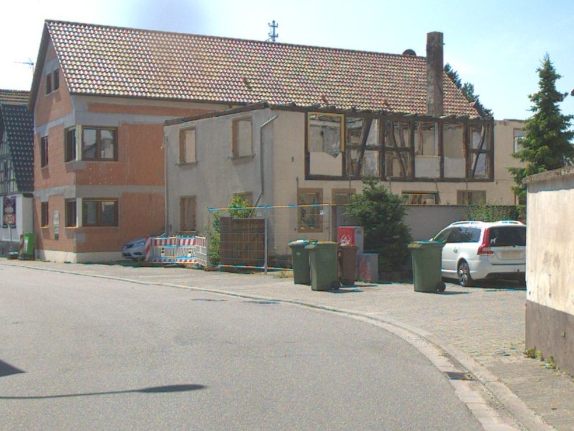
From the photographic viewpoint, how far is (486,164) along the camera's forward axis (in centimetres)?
3755

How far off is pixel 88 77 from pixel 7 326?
28.7 meters

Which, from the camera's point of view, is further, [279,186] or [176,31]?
[176,31]

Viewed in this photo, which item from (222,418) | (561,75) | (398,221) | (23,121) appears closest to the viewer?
(222,418)

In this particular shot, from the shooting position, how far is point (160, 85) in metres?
43.3

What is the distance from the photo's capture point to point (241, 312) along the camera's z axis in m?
16.6

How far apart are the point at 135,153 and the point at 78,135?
260 centimetres

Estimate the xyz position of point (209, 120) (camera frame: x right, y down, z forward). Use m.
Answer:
(-2.92, -3.43, 35.66)

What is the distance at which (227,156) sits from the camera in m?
34.5

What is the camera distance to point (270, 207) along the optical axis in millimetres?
32114

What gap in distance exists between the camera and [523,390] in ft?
27.7

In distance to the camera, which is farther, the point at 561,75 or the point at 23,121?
the point at 23,121

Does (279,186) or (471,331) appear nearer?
(471,331)

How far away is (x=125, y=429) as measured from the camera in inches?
280

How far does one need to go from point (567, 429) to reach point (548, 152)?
21.1 metres

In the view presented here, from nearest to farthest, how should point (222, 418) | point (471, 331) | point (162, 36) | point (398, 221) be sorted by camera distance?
point (222, 418), point (471, 331), point (398, 221), point (162, 36)

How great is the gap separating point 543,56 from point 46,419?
23065mm

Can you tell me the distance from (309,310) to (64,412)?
394 inches

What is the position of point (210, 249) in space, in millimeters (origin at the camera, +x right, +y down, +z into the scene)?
(-2633, 1110, 32967)

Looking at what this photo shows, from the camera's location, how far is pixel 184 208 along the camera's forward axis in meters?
37.5

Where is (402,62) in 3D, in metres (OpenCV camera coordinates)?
(6.54, -8.27, 53.05)

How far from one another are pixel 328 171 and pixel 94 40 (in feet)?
54.5

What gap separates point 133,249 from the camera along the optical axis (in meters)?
39.1
